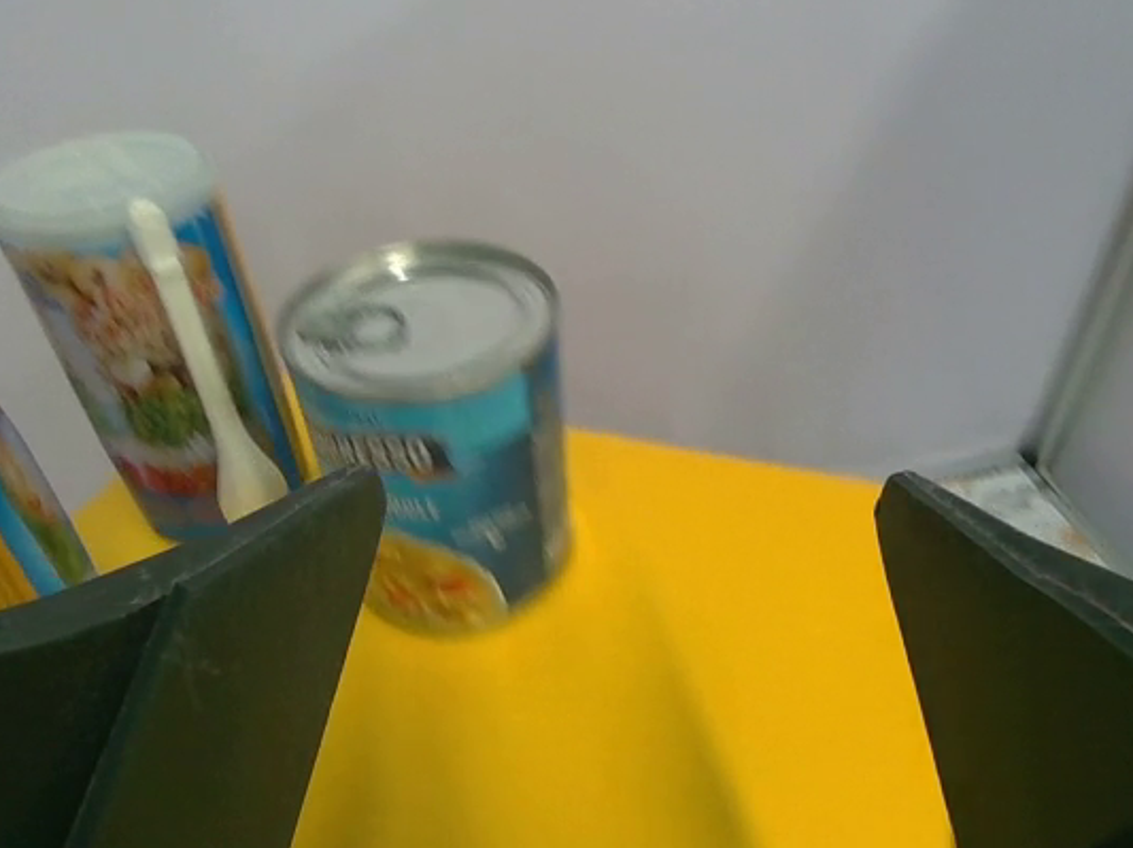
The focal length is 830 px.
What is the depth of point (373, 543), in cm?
14.8
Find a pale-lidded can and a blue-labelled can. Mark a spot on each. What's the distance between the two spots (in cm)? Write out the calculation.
Pale-lidded can: pixel (56, 205), depth ≈ 23.9 cm
Blue-labelled can: pixel (419, 351), depth ≈ 24.4 cm
Gap across the image ≈ 11.4 cm
Depth gap = 24.4 - 23.9 = 0.5 cm
Straight-line distance = √(gap across the image² + depth gap²) = √(11.4² + 0.5²) = 11.4 cm
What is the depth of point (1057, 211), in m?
0.699
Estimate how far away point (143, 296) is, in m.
0.253
